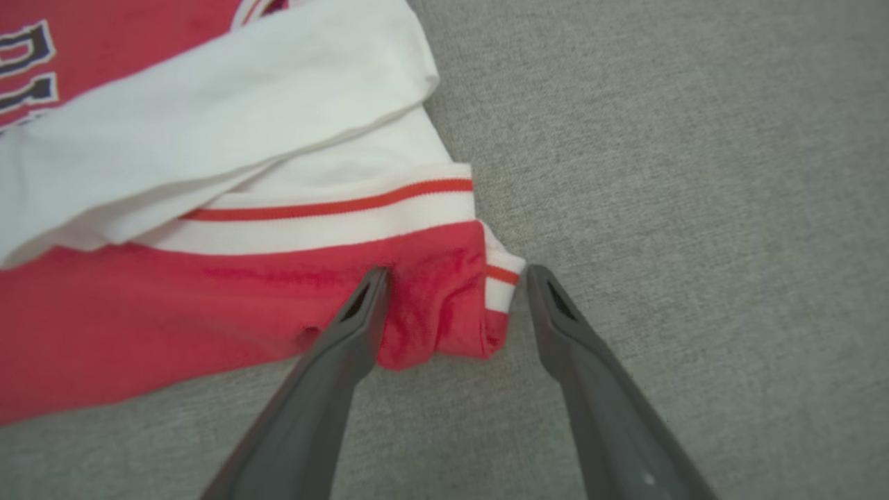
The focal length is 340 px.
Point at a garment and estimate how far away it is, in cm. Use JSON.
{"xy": [220, 224], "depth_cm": 9.8}
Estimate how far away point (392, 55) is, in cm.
10.0
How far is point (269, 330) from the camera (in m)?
0.094
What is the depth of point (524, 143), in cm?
11.4
